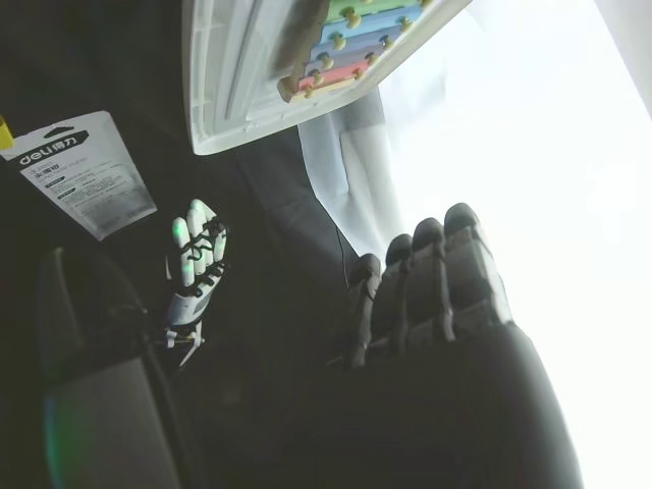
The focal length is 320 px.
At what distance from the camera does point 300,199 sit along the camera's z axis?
77.1cm

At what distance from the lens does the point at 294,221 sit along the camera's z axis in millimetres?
772
